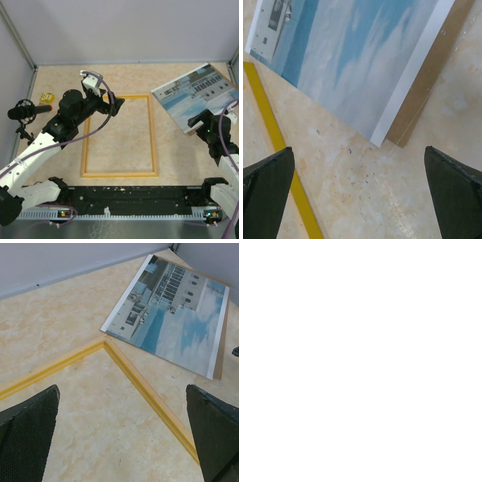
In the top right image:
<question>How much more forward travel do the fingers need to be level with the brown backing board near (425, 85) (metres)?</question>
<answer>About 0.078 metres.</answer>
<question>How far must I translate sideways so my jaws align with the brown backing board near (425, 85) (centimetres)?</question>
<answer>6.2 centimetres right.</answer>
